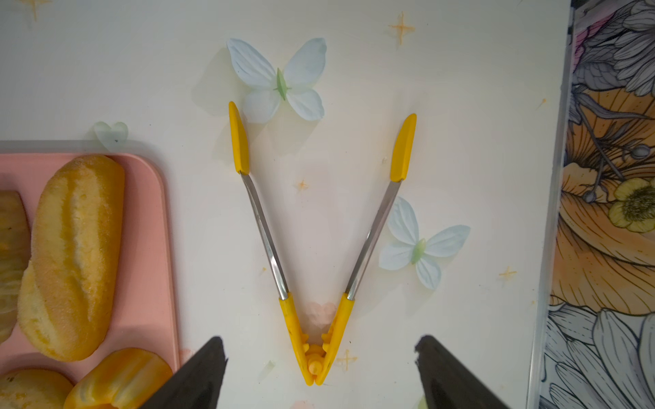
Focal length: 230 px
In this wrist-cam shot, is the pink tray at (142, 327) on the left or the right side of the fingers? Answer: left
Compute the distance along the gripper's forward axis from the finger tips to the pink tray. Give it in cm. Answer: 11.7 centimetres
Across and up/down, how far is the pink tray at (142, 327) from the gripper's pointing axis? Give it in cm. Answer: 20.9 centimetres left / 13.9 centimetres down
